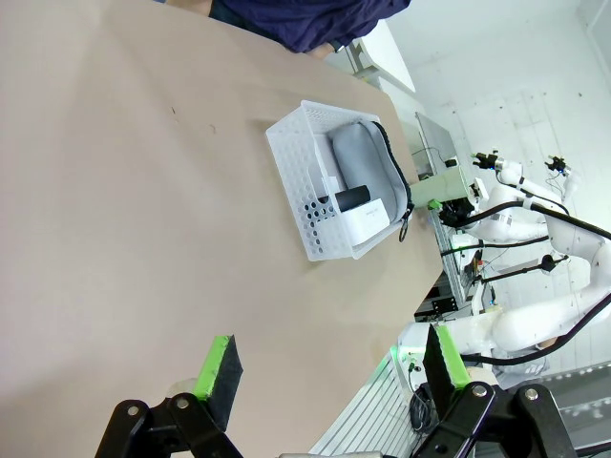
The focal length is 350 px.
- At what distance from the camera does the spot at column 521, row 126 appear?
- approx. 2247 millimeters
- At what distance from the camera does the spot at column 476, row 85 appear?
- approx. 2360 millimeters
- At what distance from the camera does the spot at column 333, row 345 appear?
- approx. 473 millimeters
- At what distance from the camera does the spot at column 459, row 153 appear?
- approx. 2582 millimeters
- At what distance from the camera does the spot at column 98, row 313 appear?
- approx. 233 millimeters
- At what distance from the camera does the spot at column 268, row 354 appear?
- approx. 372 millimeters
